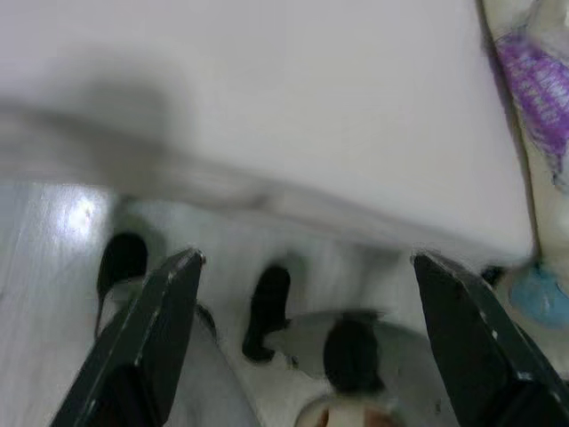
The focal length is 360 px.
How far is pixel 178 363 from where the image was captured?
0.087 meters

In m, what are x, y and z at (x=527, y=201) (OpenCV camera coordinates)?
(0.230, -0.009, 0.337)

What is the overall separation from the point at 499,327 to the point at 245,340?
0.660 metres

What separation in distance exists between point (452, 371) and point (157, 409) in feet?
0.223

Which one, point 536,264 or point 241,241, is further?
point 241,241

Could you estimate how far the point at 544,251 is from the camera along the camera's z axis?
359mm

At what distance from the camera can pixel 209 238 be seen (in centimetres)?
62.9

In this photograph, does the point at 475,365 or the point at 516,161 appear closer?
the point at 475,365

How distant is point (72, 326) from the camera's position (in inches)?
22.14

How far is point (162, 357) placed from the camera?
0.250ft

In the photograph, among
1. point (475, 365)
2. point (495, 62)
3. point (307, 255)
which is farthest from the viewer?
point (307, 255)

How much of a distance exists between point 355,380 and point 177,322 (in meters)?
0.316

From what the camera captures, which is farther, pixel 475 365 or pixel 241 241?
pixel 241 241

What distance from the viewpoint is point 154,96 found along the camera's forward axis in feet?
0.444

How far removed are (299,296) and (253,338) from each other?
4.93 inches

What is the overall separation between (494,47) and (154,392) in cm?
35.7

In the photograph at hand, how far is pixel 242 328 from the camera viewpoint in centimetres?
68.2

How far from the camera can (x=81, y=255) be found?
56.6 cm

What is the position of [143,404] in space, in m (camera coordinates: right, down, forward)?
(-0.028, 0.038, 0.070)

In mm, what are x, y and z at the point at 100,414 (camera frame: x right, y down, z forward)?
(-32, 35, 61)

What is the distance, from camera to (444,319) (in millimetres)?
91

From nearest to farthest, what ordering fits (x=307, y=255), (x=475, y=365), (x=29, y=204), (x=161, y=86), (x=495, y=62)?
1. (x=475, y=365)
2. (x=161, y=86)
3. (x=495, y=62)
4. (x=29, y=204)
5. (x=307, y=255)

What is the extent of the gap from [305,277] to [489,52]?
1.743 ft
